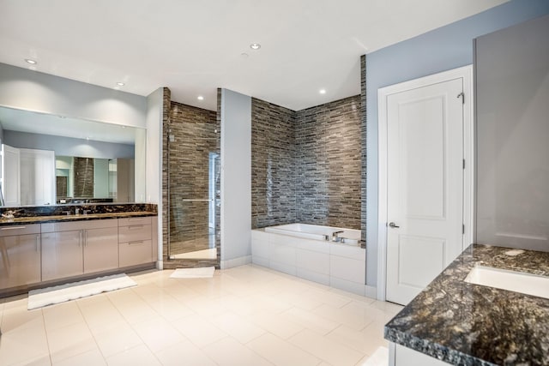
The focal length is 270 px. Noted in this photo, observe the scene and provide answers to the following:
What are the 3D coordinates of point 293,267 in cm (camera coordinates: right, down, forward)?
(28, 125, 398)

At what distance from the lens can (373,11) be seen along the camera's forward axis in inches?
95.6

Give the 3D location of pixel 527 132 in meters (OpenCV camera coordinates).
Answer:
(1.44, -0.29, 1.54)

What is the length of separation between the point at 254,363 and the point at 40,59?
4100 mm

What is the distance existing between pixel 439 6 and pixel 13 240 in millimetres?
5079

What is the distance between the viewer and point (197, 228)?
478 cm

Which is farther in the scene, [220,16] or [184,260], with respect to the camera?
[184,260]

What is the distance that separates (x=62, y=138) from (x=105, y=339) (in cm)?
304

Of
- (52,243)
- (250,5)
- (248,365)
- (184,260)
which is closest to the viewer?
(248,365)

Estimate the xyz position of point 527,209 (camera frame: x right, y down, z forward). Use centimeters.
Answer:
(142, 15, 153)

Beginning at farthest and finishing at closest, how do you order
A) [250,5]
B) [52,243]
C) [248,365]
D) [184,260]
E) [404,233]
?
1. [184,260]
2. [52,243]
3. [404,233]
4. [250,5]
5. [248,365]

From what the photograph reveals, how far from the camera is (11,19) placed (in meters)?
2.52

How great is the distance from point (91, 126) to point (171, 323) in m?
3.26

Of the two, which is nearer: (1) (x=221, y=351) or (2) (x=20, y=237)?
(1) (x=221, y=351)

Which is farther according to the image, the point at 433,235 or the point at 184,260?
the point at 184,260

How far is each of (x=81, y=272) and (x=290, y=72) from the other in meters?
3.92

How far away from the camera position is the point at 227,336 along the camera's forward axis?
235cm

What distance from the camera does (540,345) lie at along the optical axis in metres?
0.64

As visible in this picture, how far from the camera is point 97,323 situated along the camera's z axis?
259cm

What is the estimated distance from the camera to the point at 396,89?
9.66 ft

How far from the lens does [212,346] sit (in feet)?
7.23

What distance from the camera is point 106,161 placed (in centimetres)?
436

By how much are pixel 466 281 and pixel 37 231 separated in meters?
4.34
